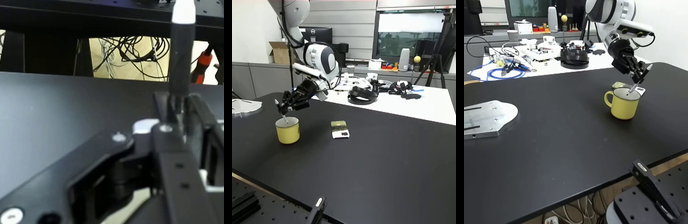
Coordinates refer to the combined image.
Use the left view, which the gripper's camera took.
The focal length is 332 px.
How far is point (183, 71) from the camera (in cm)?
15.9
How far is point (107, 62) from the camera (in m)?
1.553
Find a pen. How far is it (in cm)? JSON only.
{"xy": [181, 49], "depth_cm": 15.8}
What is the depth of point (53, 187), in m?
0.094
